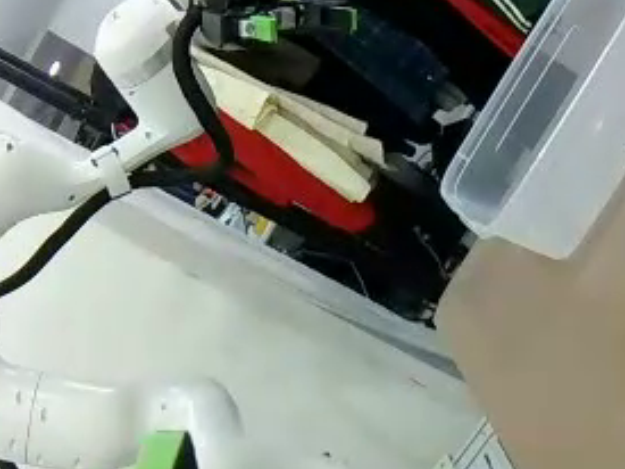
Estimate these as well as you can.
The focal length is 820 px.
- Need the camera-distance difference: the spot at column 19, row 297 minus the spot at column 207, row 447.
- 1.0 meters
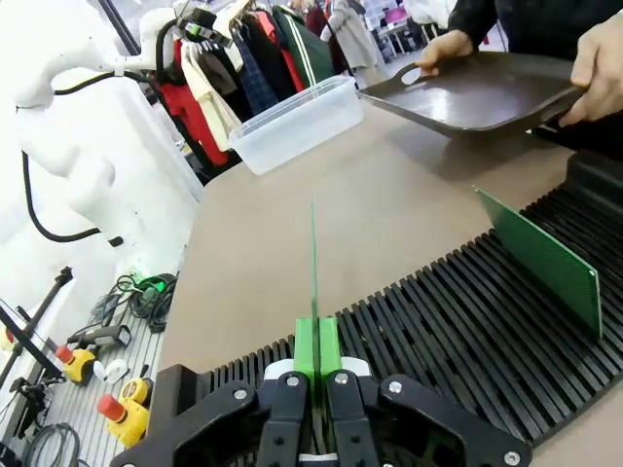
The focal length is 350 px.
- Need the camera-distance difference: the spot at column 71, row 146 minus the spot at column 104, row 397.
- 0.3 meters
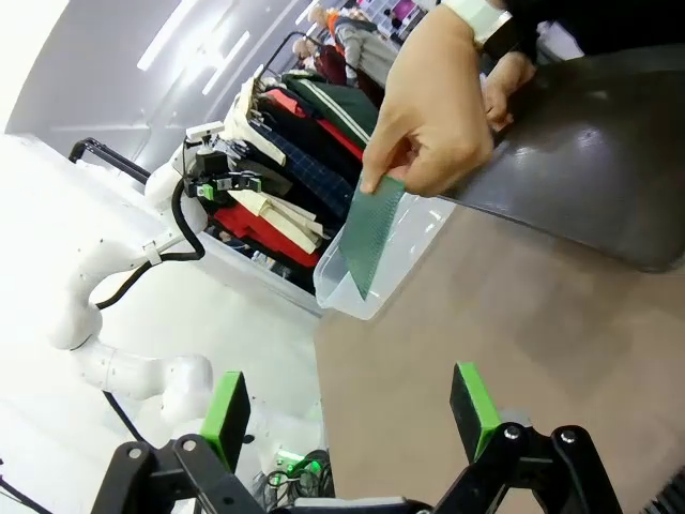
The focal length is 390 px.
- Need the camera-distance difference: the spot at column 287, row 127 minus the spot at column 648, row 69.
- 1.4 meters
